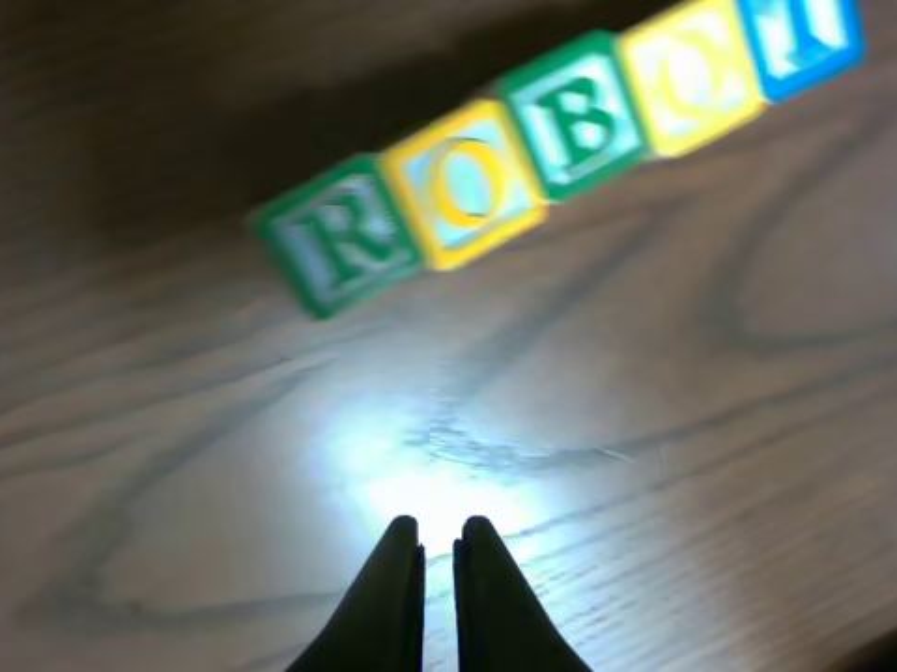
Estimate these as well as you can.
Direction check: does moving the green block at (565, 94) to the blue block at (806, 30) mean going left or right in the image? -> right
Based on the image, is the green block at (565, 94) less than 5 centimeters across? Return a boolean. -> True
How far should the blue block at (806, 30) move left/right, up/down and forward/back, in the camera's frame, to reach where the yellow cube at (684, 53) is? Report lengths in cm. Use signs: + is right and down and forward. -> (-3.2, +0.8, -0.5)
